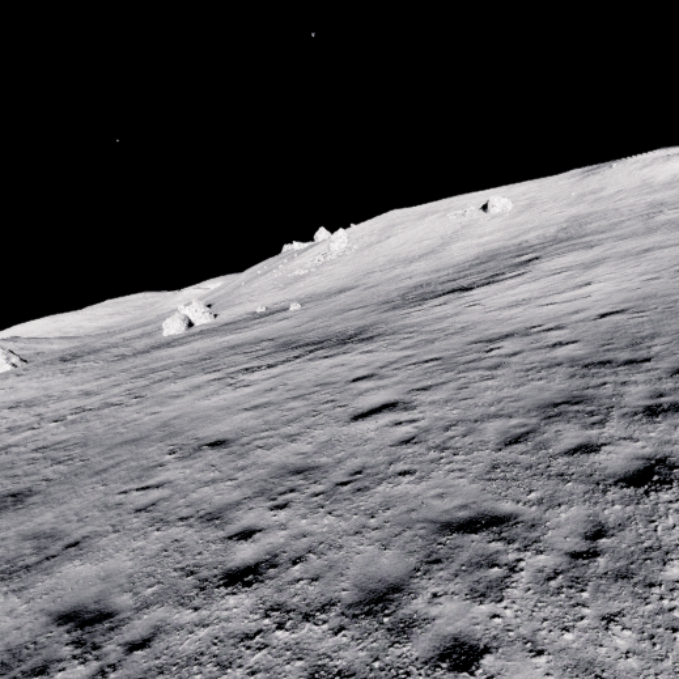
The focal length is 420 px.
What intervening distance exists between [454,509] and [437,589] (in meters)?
1.47

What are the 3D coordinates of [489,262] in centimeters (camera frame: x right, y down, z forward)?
(1193, -618, 3285)

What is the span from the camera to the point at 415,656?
4323mm

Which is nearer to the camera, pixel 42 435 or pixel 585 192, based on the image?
pixel 42 435

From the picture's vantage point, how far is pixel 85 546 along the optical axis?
27.4 feet

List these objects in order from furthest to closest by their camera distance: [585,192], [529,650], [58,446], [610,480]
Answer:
[585,192], [58,446], [610,480], [529,650]

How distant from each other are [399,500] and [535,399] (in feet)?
13.6

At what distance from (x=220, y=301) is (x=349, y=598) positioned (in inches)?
2556

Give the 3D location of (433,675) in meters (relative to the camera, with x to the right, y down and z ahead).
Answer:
(0.89, 3.16, 4.09)

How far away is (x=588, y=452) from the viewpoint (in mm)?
6769

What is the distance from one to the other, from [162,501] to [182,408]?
767 centimetres

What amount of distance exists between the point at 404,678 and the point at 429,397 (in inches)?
282

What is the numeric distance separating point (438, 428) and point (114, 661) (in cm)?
647

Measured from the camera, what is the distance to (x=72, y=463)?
13.8 m

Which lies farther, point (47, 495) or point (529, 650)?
point (47, 495)

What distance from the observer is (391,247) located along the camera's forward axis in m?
56.1

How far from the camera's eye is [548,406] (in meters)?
8.64

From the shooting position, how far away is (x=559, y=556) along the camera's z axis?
4.98m

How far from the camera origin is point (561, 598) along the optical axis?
14.7 feet

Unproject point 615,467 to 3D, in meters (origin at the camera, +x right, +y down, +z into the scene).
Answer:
(4.07, 1.88, 6.21)

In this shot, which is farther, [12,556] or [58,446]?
[58,446]

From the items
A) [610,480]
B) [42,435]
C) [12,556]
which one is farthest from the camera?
[42,435]

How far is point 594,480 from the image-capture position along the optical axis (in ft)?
19.9
